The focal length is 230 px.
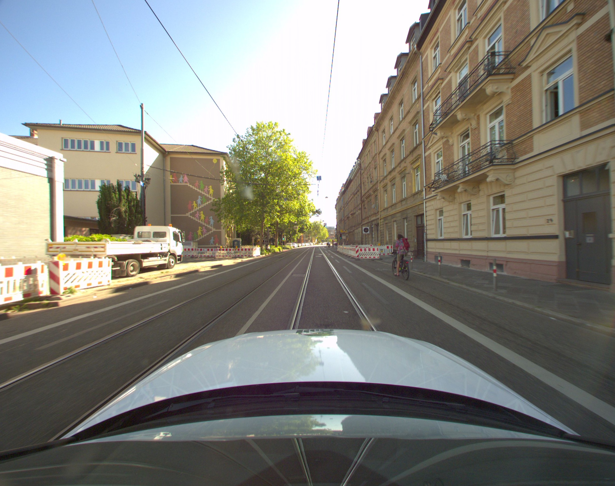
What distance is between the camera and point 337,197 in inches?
3087

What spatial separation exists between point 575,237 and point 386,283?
569 cm

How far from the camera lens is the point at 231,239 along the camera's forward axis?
122 feet

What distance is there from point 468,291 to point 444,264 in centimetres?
692

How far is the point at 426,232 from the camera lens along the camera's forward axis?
15.8 m

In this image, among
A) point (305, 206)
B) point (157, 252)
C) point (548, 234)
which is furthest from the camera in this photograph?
point (305, 206)

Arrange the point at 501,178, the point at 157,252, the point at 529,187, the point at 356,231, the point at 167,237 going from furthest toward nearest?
the point at 356,231
the point at 167,237
the point at 157,252
the point at 501,178
the point at 529,187

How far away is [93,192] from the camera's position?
24811mm

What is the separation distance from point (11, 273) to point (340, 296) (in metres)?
8.73

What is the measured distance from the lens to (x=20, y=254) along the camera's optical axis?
9610 mm

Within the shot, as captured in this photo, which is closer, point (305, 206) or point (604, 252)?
point (604, 252)

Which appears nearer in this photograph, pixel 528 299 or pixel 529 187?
pixel 528 299

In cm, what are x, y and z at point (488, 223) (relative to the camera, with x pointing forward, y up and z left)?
(1030, 79, -791)

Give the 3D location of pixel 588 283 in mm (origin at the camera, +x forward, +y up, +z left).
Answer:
(6423, -1167, -7710)

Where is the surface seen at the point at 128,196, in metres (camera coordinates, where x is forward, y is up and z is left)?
(16.87, 3.30, 13.48)

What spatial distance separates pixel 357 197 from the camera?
138ft

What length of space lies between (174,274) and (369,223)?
26.2 m

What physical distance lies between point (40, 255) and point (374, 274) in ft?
49.5

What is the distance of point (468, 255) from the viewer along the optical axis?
1147 cm

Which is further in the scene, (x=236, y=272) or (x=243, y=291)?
(x=236, y=272)

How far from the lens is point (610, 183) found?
19.5 feet

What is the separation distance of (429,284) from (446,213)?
7377 mm

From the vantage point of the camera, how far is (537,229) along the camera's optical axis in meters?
7.94
